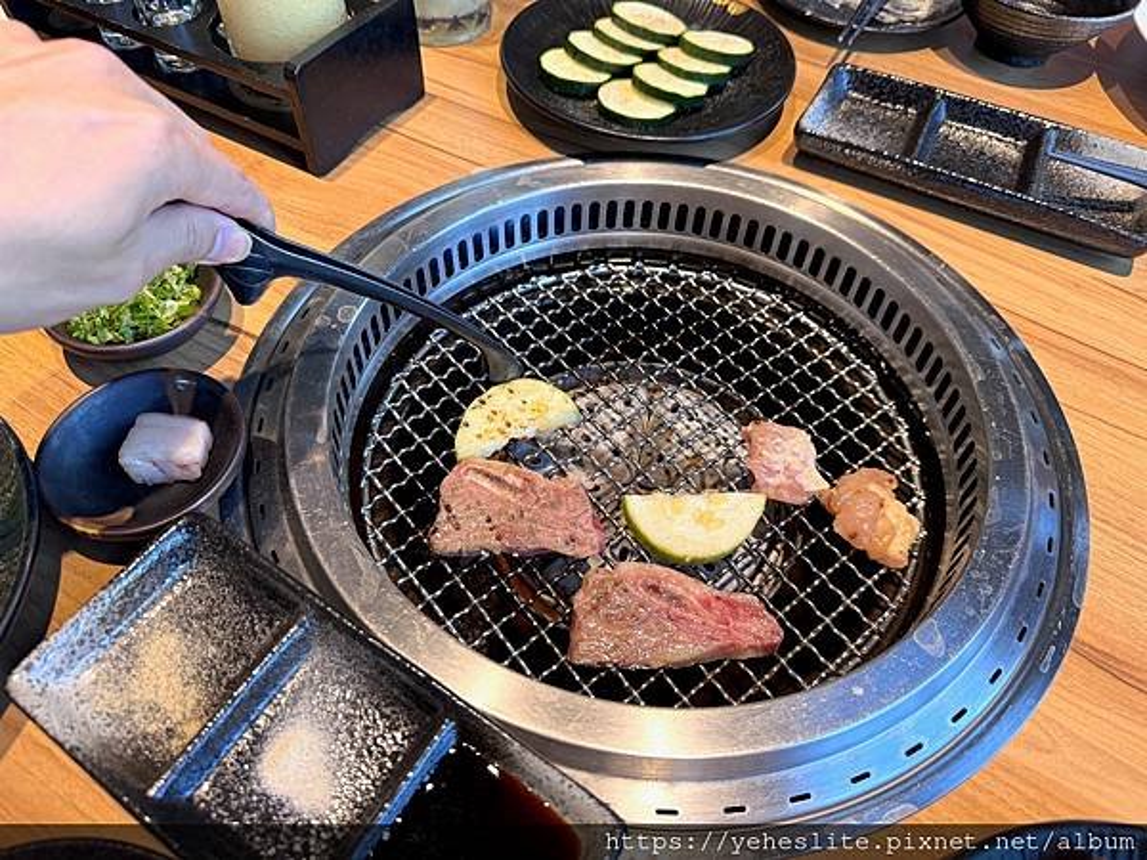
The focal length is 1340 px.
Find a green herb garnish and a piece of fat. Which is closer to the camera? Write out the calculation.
Green herb garnish: pixel (142, 312), depth ~ 61.9 cm
Piece of fat: pixel (165, 450), depth ~ 56.2 cm
Comparison: 56.2 < 61.9
Closer to the camera: piece of fat
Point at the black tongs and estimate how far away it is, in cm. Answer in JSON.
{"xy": [352, 279], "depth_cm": 60.6}
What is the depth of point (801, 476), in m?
0.639
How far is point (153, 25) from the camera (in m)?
0.736
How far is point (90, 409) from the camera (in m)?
0.578
